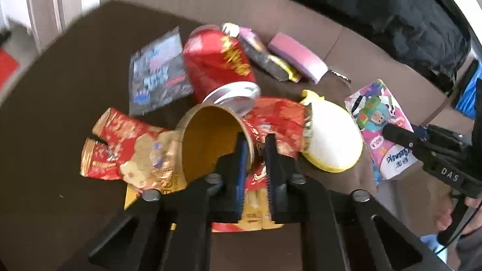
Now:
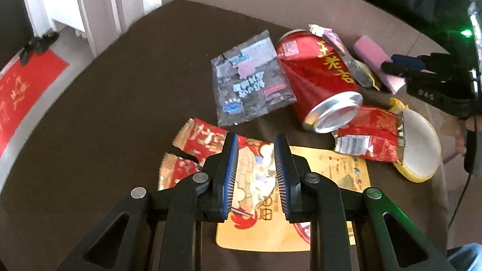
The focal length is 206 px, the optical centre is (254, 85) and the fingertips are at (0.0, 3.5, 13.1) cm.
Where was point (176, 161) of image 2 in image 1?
[94, 145]
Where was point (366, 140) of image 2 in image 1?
[267, 129]
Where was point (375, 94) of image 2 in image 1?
[290, 86]
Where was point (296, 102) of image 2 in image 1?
[192, 93]
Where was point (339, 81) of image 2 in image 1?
[232, 73]
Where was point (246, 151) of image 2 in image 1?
[146, 138]
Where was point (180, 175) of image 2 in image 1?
[96, 158]
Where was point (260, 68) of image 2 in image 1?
[167, 63]
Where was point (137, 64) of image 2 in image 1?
[69, 63]
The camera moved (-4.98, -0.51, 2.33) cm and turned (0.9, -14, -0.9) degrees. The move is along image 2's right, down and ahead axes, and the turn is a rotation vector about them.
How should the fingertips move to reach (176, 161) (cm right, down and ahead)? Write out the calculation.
In image 1: (94, 145)
Lens distortion: too large to triangulate
Depth ≈ 14.9 cm
Right of the camera ≈ -6.3 cm
Down from the camera ≈ 6.1 cm
From the fingertips = (right, down, depth) - fingertips = (-6.3, 6.1, 14.9) - (0.0, 3.5, 13.1) = (-6.3, 2.6, 1.8) cm
Between the fingers? no
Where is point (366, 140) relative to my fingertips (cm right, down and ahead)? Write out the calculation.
In image 1: (267, 129)
Lens distortion: too large to triangulate
Depth ≈ 18.0 cm
Right of the camera ≈ 11.3 cm
Down from the camera ≈ 5.5 cm
From the fingertips = (right, down, depth) - fingertips = (11.3, 5.5, 18.0) - (0.0, 3.5, 13.1) = (11.3, 2.0, 4.9) cm
Between the fingers? no
